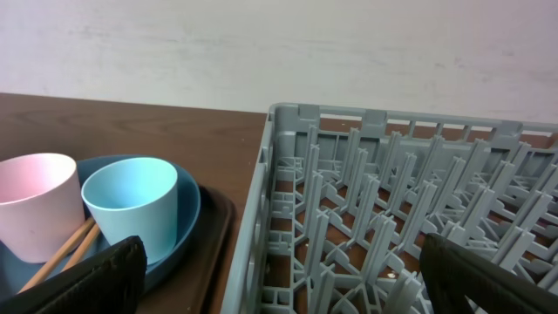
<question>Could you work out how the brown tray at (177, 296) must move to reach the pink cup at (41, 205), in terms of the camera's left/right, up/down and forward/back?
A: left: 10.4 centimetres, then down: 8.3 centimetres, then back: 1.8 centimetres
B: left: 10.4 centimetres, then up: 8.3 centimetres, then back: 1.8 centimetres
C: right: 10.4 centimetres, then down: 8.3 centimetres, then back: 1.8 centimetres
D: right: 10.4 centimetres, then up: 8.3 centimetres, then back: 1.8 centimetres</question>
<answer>B: left: 10.4 centimetres, then up: 8.3 centimetres, then back: 1.8 centimetres</answer>
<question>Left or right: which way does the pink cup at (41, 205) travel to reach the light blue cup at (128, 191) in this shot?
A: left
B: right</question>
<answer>B: right</answer>
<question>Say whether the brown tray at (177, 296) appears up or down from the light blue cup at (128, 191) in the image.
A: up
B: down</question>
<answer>B: down</answer>
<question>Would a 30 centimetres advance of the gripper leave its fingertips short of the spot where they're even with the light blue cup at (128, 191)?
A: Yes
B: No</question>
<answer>B: No</answer>
